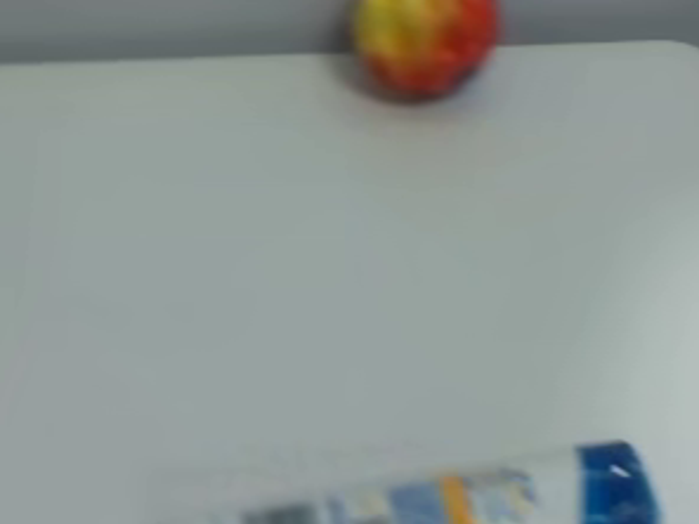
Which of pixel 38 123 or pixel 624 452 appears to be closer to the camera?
pixel 624 452

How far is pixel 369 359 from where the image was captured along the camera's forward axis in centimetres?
56.9

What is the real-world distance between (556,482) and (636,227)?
0.570ft

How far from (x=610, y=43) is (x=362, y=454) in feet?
0.937

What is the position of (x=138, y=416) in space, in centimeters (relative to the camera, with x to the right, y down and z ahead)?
(-8.0, 5.9, 54.6)

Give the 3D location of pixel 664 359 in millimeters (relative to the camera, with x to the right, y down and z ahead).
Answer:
(126, 39, 576)

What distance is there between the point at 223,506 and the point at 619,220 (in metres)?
0.224

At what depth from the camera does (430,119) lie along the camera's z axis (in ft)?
2.203

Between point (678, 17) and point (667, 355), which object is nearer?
point (667, 355)

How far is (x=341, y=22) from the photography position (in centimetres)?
69.1

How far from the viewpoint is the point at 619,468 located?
1.623 ft

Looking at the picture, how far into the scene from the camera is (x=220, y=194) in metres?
0.629

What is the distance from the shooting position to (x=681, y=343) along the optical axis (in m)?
0.582

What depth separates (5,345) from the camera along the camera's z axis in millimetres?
566

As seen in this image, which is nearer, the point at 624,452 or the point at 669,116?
the point at 624,452

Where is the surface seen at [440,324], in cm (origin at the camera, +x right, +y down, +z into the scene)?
(3.7, 2.5, 58.3)

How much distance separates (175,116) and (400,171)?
0.354ft

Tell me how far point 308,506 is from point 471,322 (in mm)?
135

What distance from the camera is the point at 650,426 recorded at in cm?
55.3

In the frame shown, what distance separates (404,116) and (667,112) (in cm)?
12.5

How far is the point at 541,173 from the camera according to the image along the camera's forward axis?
0.648 metres
